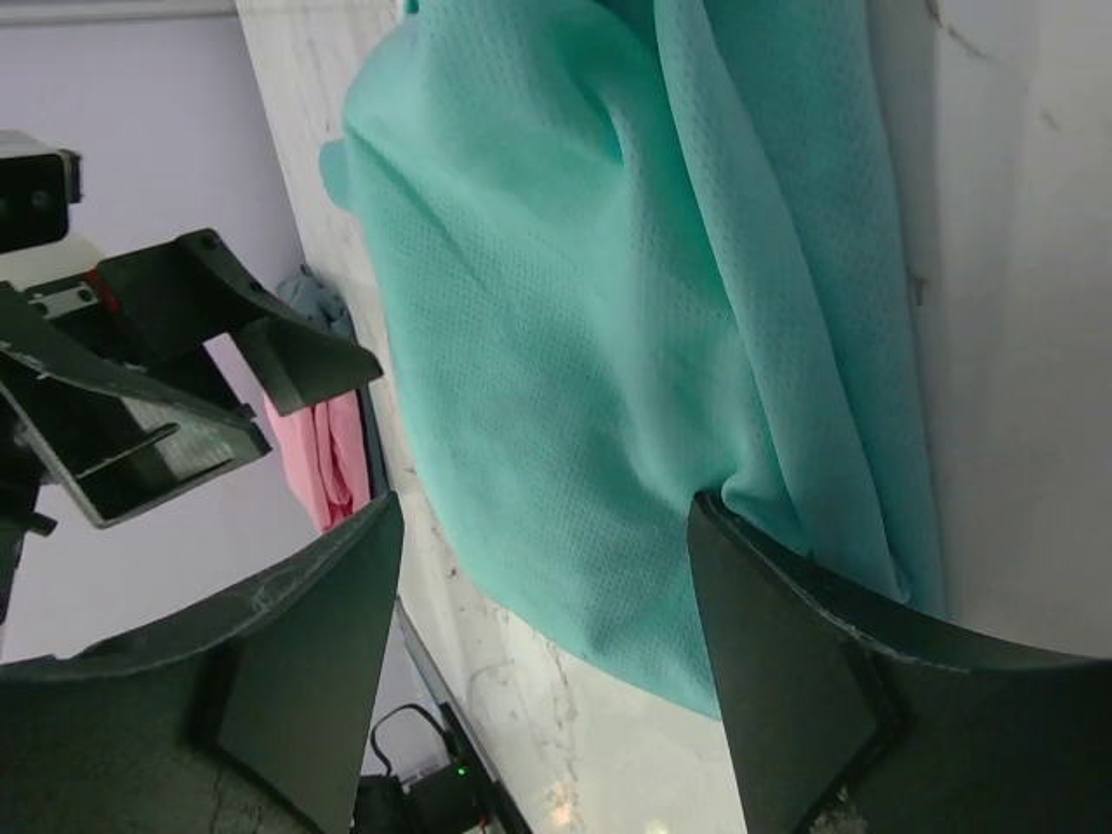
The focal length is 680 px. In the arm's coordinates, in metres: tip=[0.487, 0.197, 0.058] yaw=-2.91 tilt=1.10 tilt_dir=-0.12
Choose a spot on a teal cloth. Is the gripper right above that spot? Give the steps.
Teal cloth: at (622, 207)
Where the gripper would land: (620, 486)
Gap right in the image: about -0.003 m
Gap up in the image: about 0.063 m
Image right, in the arm's axes = (cos(yaw), sin(yaw)) = (cos(-2.91), sin(-2.91)) = (-0.973, -0.230)
Image up, in the arm's axes = (-sin(yaw), cos(yaw)) = (0.230, -0.973)
Move = gap right * image right + gap up * image up = -0.003 * (-0.973, -0.230) + 0.063 * (0.230, -0.973) = (0.017, -0.061) m
Target = tip + move = (0.487, 0.197) + (0.017, -0.061) = (0.504, 0.136) m
Distance to move = sqrt(0.017^2 + (-0.061)^2) = 0.063 m
Lined up (within 0.02 m)? 0.063 >= 0.02, so no
